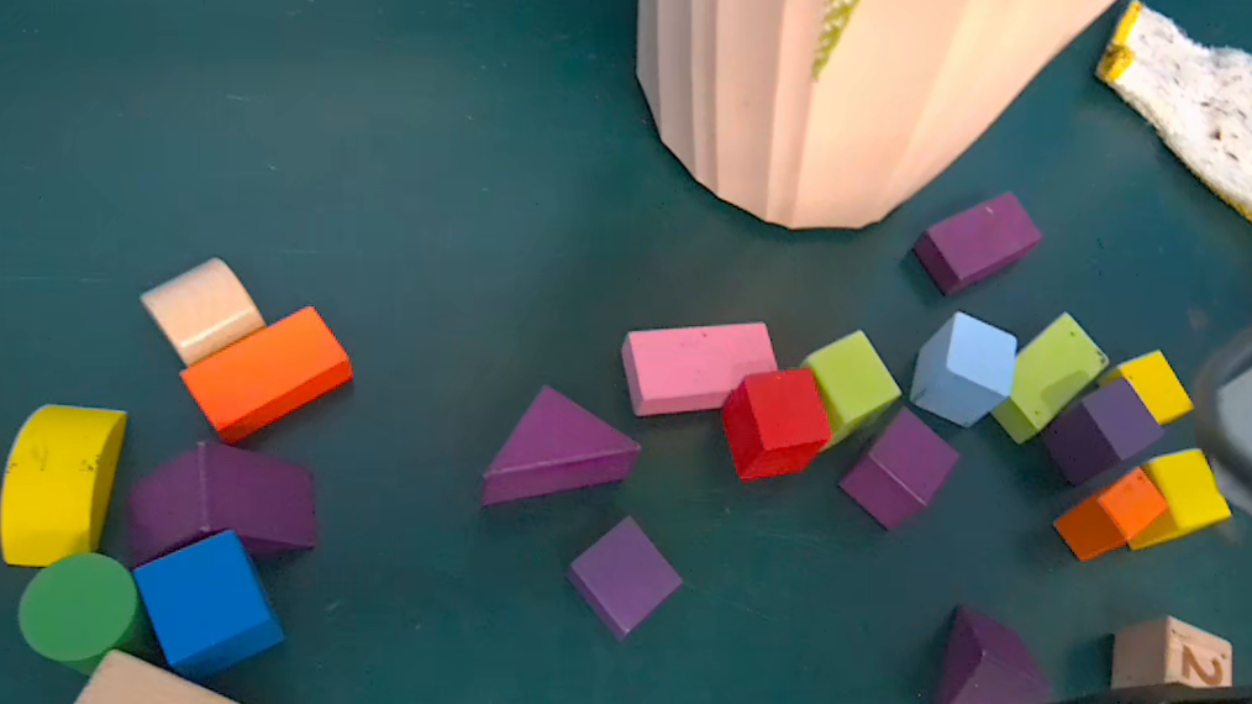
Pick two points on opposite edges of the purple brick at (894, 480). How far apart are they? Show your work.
Physical size: about 3.8 cm
Endpoints: (869, 511), (934, 433)
Apparent size = sqrt((934 - 869)^2 + (511 - 433)^2) = 102 px
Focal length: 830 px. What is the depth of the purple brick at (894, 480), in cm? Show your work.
Distance = focal length * physical size / apparent size = 830 * 3.8 / 102 = 30.9 cm
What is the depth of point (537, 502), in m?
0.31
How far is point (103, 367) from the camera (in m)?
0.29
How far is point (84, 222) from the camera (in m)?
0.30
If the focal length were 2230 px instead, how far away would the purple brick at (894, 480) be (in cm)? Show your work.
Distance = focal length * physical size / apparent size = 2230 * 3.8 / 102 = 83.1 cm
